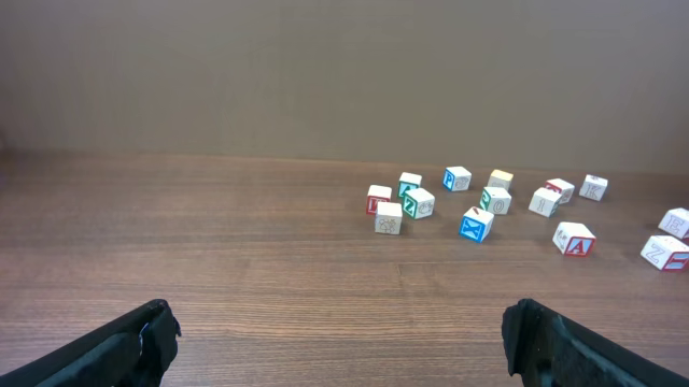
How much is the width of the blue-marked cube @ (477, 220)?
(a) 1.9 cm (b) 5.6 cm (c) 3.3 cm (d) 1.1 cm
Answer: c
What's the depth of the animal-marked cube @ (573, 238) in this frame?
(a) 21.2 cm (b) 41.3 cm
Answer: b
